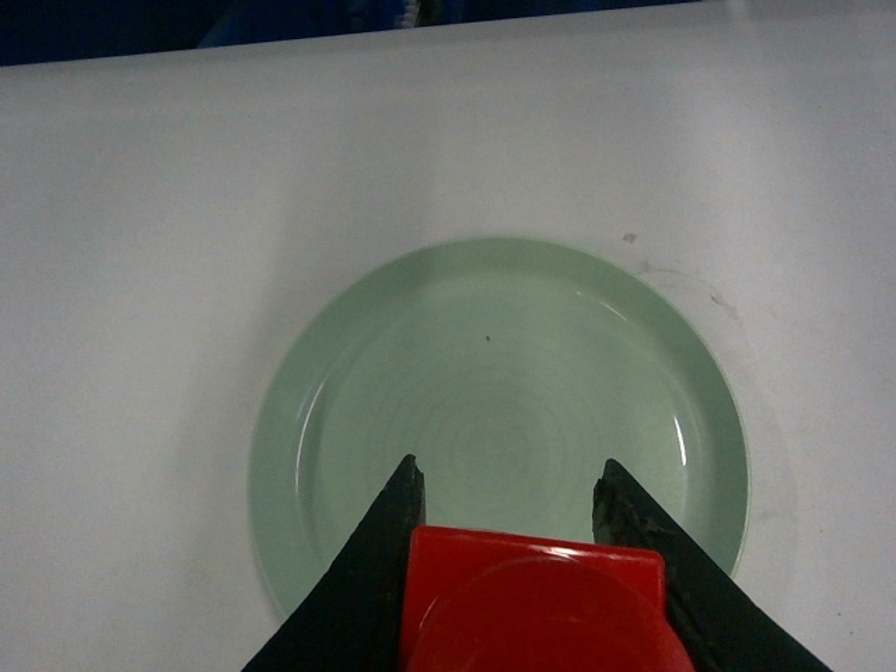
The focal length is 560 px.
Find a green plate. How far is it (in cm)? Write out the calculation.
Location: (514, 363)
Endpoints: (255, 438), (730, 393)
Apparent span = √((730 - 255)² + (438 - 393)²) = 477 px
Actual span ≈ 19.6 cm
Distance = focal length · actual span / apparent span = 560 · 19.6 / 477 = 23.0 cm
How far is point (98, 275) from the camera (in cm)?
30.0
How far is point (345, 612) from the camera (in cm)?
6.5
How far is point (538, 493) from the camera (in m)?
0.216
